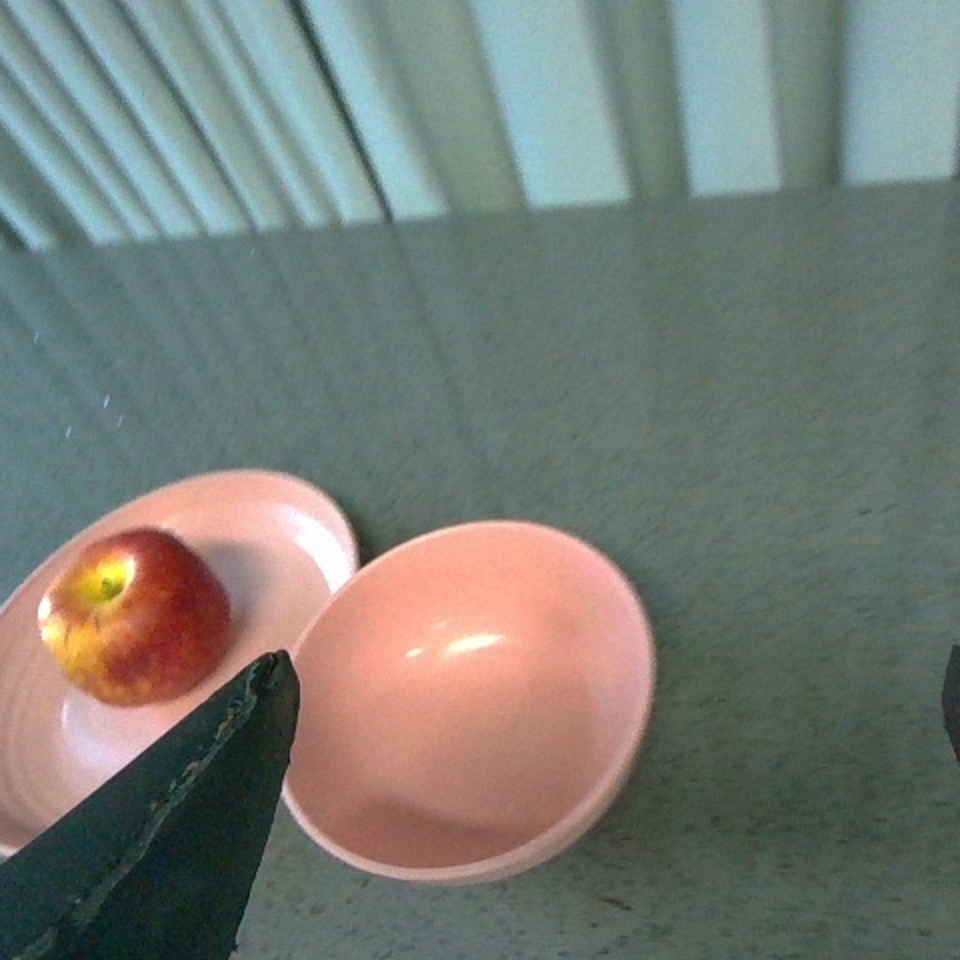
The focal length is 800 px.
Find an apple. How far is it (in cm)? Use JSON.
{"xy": [133, 615], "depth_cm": 33.0}
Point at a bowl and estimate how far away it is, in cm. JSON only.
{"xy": [473, 701], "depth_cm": 32.2}
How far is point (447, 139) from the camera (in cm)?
60.3
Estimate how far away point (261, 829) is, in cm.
9.0
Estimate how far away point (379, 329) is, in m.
0.544
